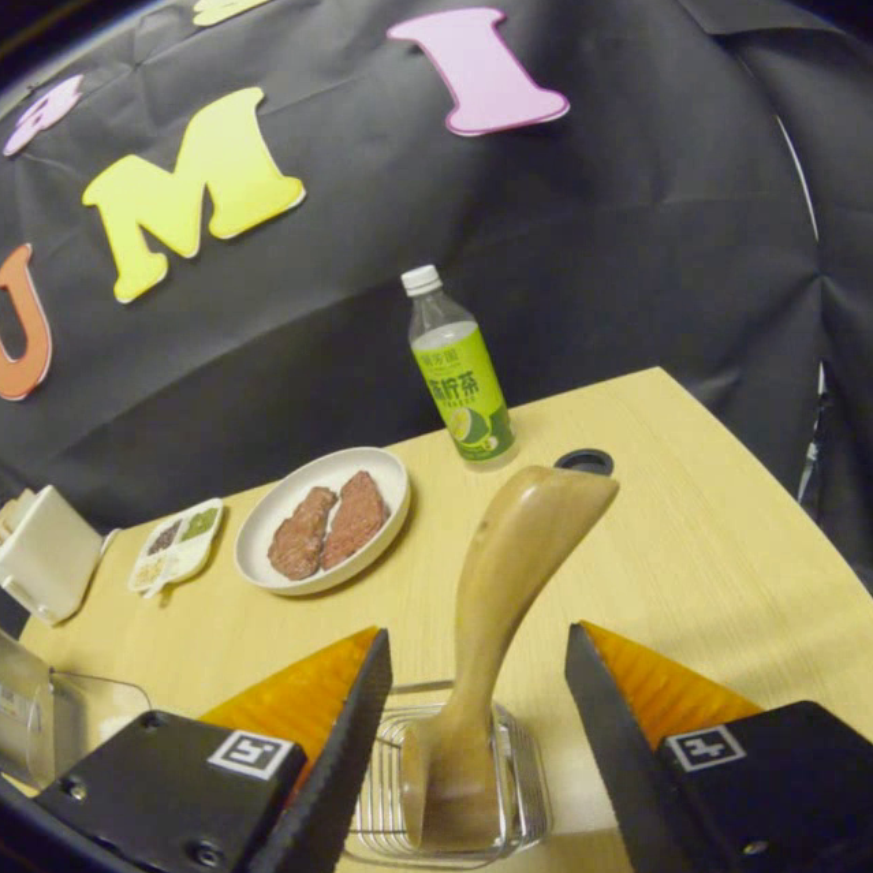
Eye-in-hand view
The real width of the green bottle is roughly 57 mm.
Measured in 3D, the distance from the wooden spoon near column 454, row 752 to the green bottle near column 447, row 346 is 315 mm.
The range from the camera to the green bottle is 344 mm.
